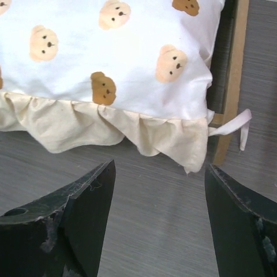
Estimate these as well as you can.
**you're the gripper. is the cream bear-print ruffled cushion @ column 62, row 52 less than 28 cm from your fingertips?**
yes

